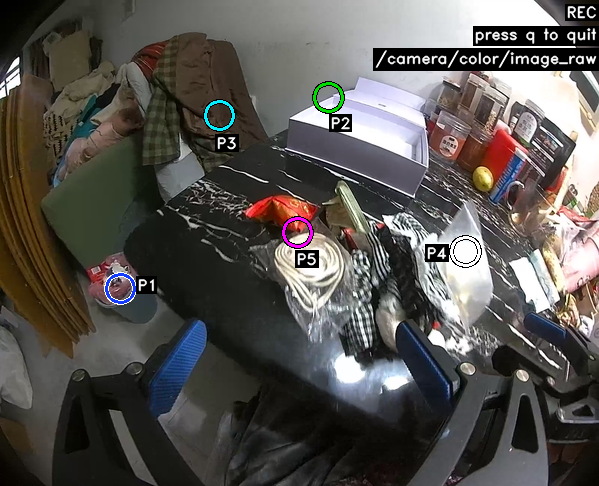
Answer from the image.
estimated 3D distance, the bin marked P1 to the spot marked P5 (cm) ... 78
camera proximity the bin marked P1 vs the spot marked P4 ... spot marked P4
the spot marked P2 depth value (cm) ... 69
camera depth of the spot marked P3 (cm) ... 71
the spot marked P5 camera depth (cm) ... 22
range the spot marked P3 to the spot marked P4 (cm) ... 87
